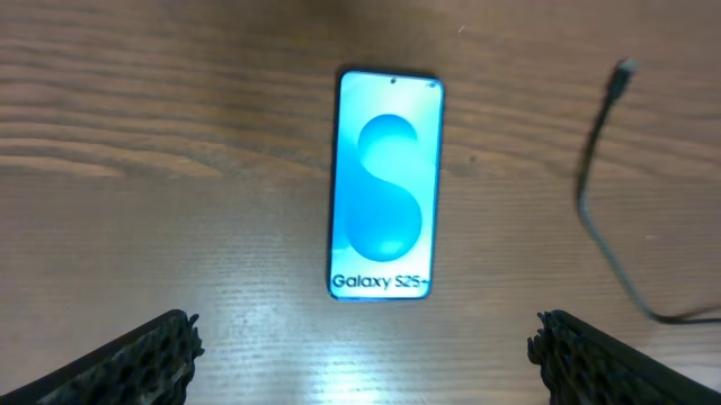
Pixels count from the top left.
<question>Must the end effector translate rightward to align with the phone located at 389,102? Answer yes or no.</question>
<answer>Yes</answer>
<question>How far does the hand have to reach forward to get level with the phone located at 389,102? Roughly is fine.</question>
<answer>Approx. 18 cm</answer>
